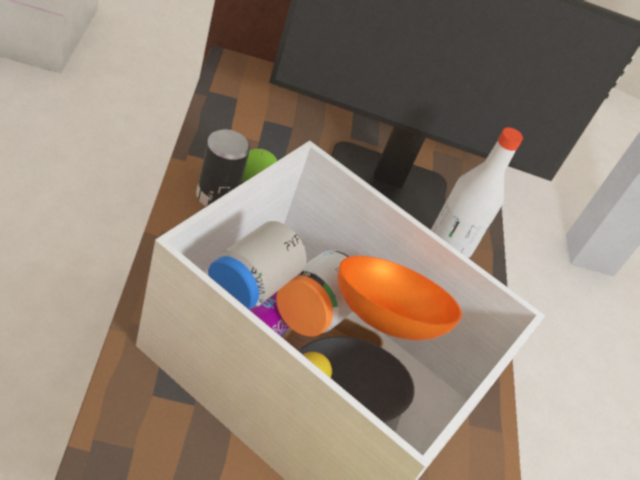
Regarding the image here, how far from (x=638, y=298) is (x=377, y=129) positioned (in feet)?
4.389

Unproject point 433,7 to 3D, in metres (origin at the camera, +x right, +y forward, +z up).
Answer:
(0.167, 1.218, 0.342)

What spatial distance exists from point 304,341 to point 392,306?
0.171 metres

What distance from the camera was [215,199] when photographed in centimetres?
131.5

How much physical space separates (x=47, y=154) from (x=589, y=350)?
160.7cm

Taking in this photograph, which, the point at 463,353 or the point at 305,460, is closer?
the point at 305,460

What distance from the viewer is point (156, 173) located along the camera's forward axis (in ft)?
7.690

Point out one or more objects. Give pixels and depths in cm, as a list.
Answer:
- monitor [455,80]: 129.5 cm

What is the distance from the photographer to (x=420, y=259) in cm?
113.6

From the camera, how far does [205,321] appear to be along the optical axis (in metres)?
0.992

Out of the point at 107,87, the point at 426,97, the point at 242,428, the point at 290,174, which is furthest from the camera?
the point at 107,87

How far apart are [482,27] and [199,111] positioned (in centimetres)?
53.5

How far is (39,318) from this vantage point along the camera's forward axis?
192.9cm

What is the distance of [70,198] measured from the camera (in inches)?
86.52

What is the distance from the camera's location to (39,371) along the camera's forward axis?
183.9 cm

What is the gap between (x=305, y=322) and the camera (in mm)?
1073

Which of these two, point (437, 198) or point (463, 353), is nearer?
point (463, 353)

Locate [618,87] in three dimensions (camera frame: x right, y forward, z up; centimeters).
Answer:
(120.7, 334.8, 61.7)
